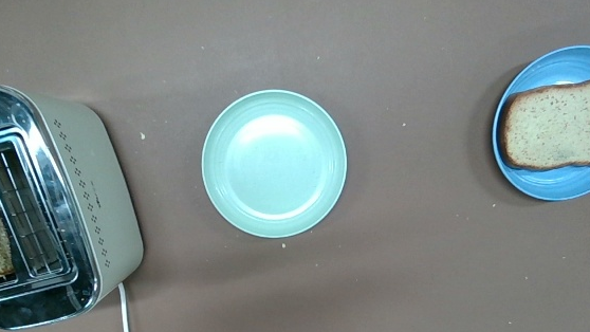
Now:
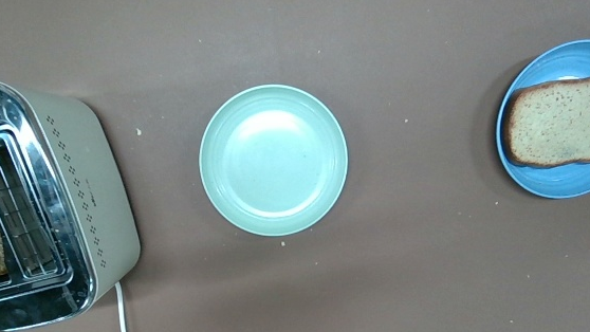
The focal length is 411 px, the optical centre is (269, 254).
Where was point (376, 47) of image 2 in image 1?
[375, 53]
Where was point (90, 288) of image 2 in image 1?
[94, 287]
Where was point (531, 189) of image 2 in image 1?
[527, 192]
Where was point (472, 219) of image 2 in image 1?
[469, 221]
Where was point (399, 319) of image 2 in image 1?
[398, 321]
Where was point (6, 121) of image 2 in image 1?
[15, 124]
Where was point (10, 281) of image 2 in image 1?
[16, 280]
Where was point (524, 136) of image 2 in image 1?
[520, 140]
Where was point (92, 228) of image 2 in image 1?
[97, 229]
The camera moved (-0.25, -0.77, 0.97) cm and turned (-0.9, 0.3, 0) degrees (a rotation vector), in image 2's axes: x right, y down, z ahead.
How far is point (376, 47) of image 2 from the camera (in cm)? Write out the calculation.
Same point in image 1: (375, 53)
Lens distortion: small
Without the rotation = (375, 53) rotated by (0.9, -0.3, 0) degrees = (374, 45)
Parallax in x = 374 - 376 = -2 px, too small to triangulate
Depth by eye ~ 53.4 cm
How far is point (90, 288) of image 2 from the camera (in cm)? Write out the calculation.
Same point in image 1: (94, 287)
Lens distortion: small
Without the rotation = (94, 287) rotated by (0.9, -0.3, 0) degrees = (92, 281)
Parallax in y = 281 - 288 = -7 px, too small to triangulate
Depth by eye ~ 43.4 cm
